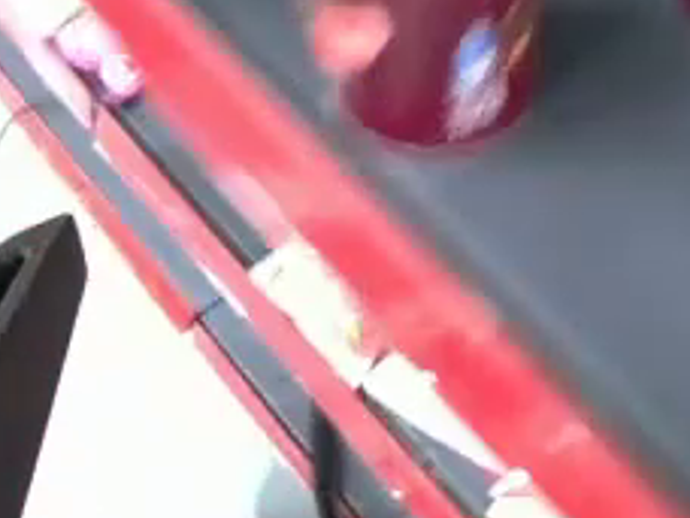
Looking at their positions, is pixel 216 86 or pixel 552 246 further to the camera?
pixel 216 86

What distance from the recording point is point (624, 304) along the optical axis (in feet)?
0.883

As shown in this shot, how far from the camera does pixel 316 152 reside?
31.5cm

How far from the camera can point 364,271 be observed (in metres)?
0.313

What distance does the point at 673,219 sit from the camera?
0.280 metres

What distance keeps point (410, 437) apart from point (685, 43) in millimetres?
429

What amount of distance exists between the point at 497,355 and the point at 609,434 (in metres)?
0.038

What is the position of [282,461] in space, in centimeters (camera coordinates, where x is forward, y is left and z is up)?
(120.5, 7.7, -24.8)

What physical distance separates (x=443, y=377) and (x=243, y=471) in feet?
3.206

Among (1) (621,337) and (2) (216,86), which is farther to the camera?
(2) (216,86)

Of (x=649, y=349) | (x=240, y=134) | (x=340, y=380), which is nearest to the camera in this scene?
(x=649, y=349)

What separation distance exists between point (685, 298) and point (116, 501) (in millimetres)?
1107

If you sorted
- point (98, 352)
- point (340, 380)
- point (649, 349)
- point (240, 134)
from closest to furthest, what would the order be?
point (649, 349), point (240, 134), point (340, 380), point (98, 352)

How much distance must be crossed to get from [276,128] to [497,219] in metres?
0.083

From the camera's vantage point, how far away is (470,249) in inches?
11.19

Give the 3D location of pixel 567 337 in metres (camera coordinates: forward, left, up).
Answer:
(0.266, -0.060, -0.022)

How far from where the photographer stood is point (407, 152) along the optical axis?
0.997ft

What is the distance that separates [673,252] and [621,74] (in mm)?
65

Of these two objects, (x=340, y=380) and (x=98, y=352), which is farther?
(x=98, y=352)

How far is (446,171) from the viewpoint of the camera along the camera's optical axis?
29.9cm

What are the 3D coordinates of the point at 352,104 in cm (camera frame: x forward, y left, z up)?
(29.4, -0.2, 4.5)

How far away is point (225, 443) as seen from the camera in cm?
125.3

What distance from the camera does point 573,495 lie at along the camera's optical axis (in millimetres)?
270
